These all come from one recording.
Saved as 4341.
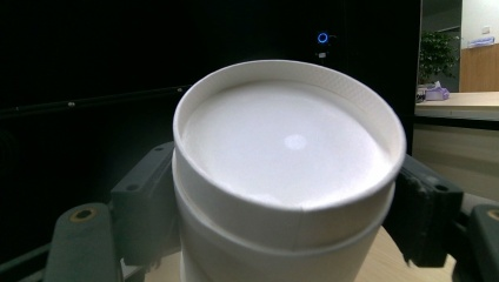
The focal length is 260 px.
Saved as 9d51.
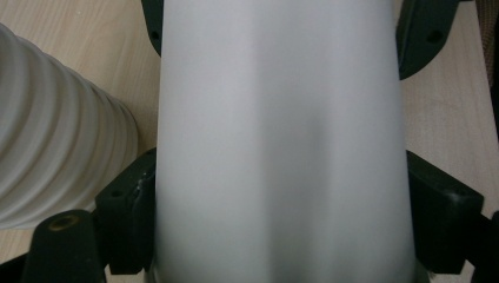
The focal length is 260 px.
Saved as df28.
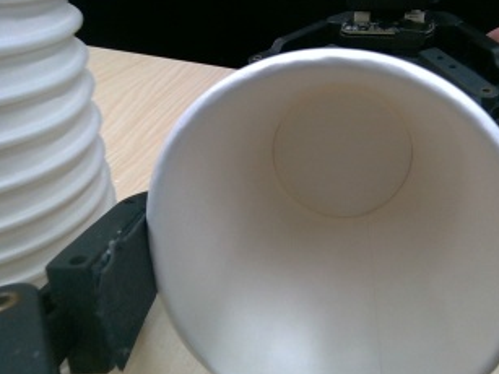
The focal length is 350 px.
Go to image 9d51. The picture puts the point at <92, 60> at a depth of 0.2 metres.
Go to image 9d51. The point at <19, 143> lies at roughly 0.1 metres from the camera.
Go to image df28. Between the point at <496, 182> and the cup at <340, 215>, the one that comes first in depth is the point at <496, 182>.
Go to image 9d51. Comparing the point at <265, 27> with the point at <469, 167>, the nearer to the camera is the point at <265, 27>.
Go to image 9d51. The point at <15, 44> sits 0.1 metres from the camera.
